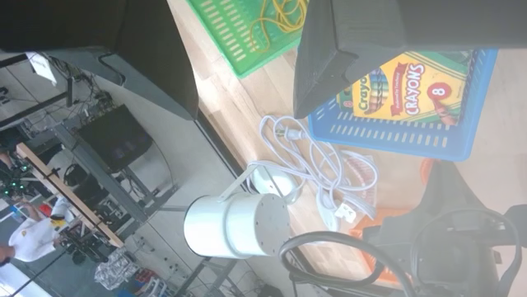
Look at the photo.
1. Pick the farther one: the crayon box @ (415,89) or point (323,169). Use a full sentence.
Between the crayon box @ (415,89) and point (323,169), the one lying at greater depth is point (323,169).
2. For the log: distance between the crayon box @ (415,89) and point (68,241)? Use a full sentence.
distance from the crayon box @ (415,89) to point (68,241) is roughly 3.404 m
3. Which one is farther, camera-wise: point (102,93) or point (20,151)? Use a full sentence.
Of point (102,93) and point (20,151), the one sitting further away is point (102,93).
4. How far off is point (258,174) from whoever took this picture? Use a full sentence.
Relative to the camera, point (258,174) sits at a depth of 0.505 m.
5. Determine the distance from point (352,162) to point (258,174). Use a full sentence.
The distance of point (352,162) from point (258,174) is about 0.193 m.
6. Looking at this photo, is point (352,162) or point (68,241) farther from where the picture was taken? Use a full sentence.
When point (352,162) and point (68,241) are compared by camera distance, the farther is point (68,241).
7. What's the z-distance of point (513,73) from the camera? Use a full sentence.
From the viewpoint of this photo, point (513,73) is 0.228 m away.
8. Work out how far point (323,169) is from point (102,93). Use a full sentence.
Going straight from point (323,169) to point (102,93) covers 2.899 m.
